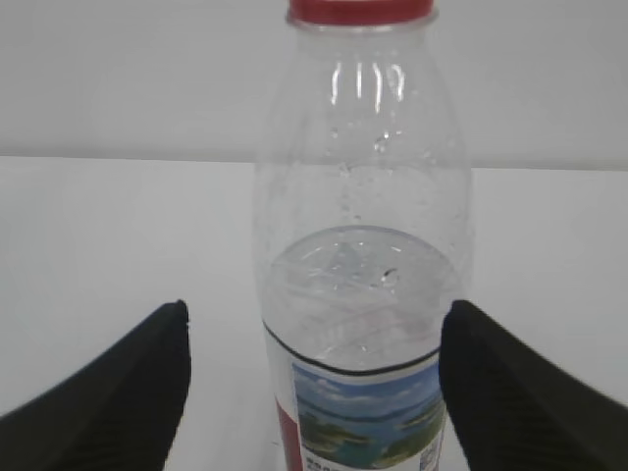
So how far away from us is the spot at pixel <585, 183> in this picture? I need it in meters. approximately 0.406m
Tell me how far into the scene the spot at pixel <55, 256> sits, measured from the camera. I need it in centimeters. approximately 37.0cm
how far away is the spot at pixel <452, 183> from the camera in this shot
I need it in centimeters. approximately 41.8cm
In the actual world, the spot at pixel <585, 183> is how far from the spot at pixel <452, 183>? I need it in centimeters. approximately 10.7cm
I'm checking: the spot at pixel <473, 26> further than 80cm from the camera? no
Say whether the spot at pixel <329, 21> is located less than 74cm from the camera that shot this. yes
